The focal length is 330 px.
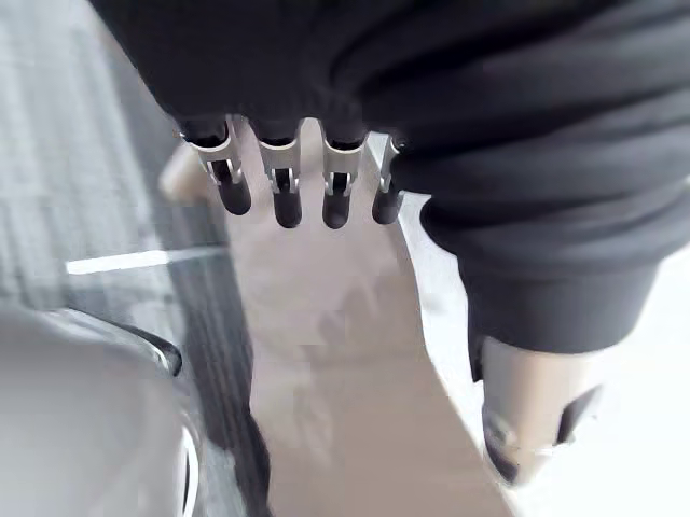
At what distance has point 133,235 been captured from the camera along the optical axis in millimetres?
513

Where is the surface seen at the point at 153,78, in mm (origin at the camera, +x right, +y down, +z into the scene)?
(-46, -44, 75)

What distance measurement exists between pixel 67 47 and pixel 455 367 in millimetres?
742

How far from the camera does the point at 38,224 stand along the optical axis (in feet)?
1.504

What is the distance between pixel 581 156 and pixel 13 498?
214 mm

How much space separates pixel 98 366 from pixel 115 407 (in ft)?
0.084

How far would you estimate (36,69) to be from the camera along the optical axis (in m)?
0.492

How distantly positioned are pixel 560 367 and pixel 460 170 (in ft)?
0.146

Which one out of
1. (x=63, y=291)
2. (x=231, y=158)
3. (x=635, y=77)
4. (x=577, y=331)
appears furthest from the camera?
(x=63, y=291)

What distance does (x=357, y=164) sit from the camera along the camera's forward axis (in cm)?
14.3

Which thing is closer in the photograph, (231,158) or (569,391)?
(569,391)

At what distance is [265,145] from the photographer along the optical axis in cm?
12.8

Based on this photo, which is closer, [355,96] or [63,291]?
[355,96]

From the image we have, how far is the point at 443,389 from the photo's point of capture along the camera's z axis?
0.538ft

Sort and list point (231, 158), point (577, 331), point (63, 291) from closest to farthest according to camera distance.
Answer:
point (577, 331) < point (231, 158) < point (63, 291)

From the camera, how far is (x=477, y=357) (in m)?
0.084

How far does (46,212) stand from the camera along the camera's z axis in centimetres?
46.6

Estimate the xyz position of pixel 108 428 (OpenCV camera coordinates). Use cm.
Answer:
(-12.5, 8.2, 16.7)

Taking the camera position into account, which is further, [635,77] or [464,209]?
[464,209]

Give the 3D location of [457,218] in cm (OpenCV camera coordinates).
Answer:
(2.1, -1.0, 6.3)

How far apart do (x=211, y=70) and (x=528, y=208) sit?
69mm

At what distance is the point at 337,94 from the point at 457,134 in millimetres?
27

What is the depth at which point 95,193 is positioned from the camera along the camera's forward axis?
49.9 cm
